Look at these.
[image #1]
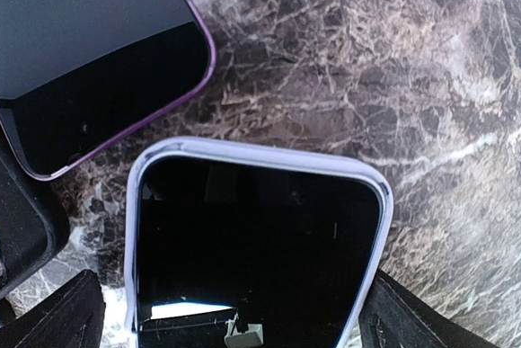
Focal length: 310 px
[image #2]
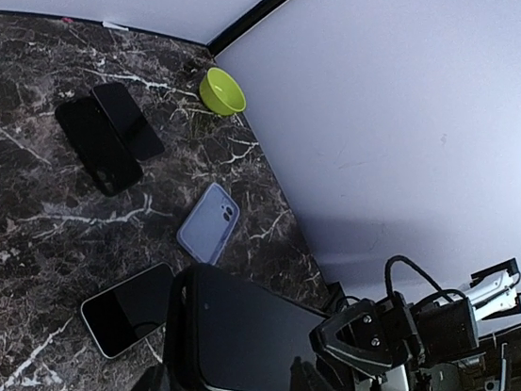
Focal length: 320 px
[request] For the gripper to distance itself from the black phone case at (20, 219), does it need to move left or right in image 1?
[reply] Right.
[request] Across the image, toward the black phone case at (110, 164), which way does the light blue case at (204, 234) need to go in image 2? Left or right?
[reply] Left.
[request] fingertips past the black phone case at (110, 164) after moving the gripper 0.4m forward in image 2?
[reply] Yes.
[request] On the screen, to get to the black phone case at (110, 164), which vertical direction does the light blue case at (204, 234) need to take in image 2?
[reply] Up.
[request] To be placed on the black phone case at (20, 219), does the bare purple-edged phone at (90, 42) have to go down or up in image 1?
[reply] Down.
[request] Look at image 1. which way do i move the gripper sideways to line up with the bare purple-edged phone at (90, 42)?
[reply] Left.
